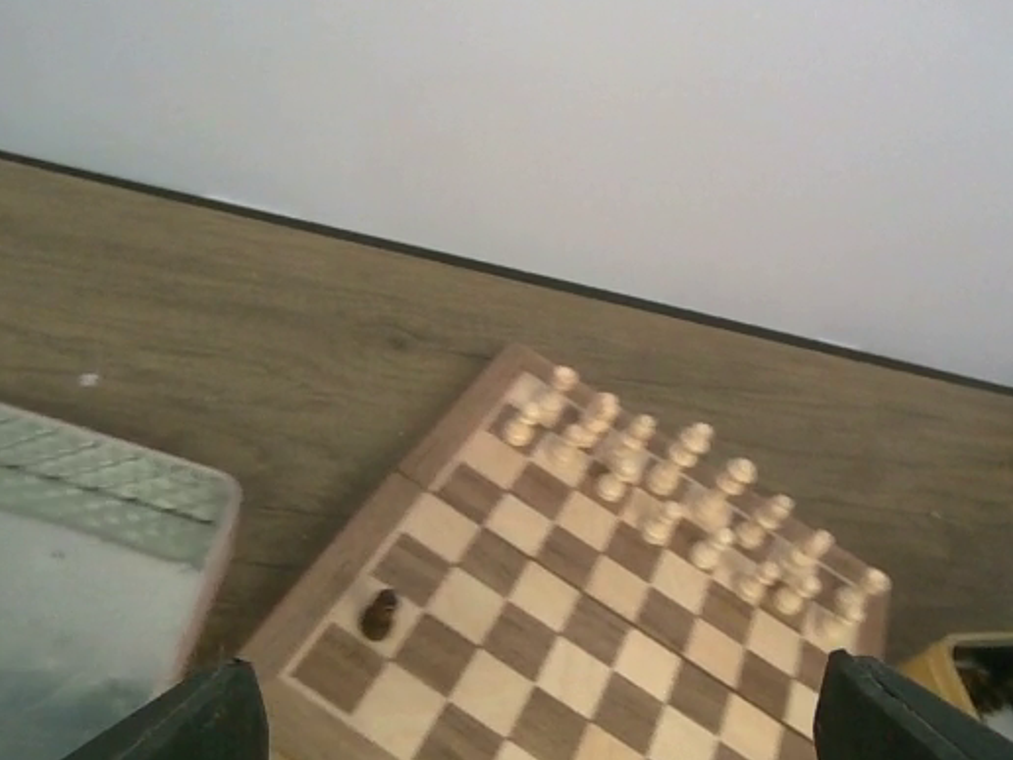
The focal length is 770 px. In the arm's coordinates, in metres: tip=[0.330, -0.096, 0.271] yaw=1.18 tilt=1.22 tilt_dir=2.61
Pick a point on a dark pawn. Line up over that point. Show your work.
Dark pawn: at (379, 615)
Spot straight below the gripper: below the image
Offset right in the image: about 0.011 m
Offset up in the image: about 0.128 m
Image right, in the arm's axes = (cos(yaw), sin(yaw)) = (cos(1.18), sin(1.18)) = (0.381, 0.925)
Image up, in the arm's axes = (-sin(yaw), cos(yaw)) = (-0.925, 0.381)
Move = offset right * image right + offset up * image up = 0.011 * (0.381, 0.925) + 0.128 * (-0.925, 0.381) = (-0.114, 0.059) m
New position = tip + move = (0.330, -0.096) + (-0.114, 0.059) = (0.216, -0.037) m
Distance to move = sqrt((-0.114)^2 + 0.059^2) = 0.128 m
Lined up to begin with (within 0.02 m)? 0.128 >= 0.02, so no
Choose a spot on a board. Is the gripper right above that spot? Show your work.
Board: at (576, 713)
Spot straight below the gripper: below the image
Offset right in the image: about 0.110 m
Offset up in the image: about 0.107 m
Image right, in the arm's axes = (cos(yaw), sin(yaw)) = (cos(1.18), sin(1.18)) = (0.381, 0.925)
Image up, in the arm's axes = (-sin(yaw), cos(yaw)) = (-0.925, 0.381)
Move = offset right * image right + offset up * image up = 0.110 * (0.381, 0.925) + 0.107 * (-0.925, 0.381) = (-0.057, 0.143) m
New position = tip + move = (0.330, -0.096) + (-0.057, 0.143) = (0.273, 0.047) m
Distance to move = sqrt((-0.057)^2 + 0.143^2) = 0.154 m
Lined up (within 0.02 m)? 0.154 >= 0.02, so no
